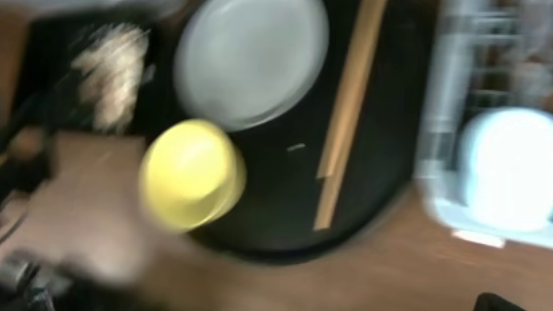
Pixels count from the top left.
What's the z-distance of the plate at (251, 47) from the camera? Answer: 527mm
I'd like to know the distance between pixel (301, 47) and the plate at (251, 47). Answer: 70mm
Along the viewing direction, how far away is pixel (374, 201)? Answer: 429mm
Work out how far pixel (276, 138) is from the camera's viewpoint. Answer: 492mm
I'd like the distance from the camera to pixel (284, 109). Answer: 492mm
How far from the camera would you say pixel (301, 47) is? Answer: 491mm
Give me the depth of pixel (234, 275). Answer: 489mm
Find the depth of pixel (453, 216). Answer: 370mm
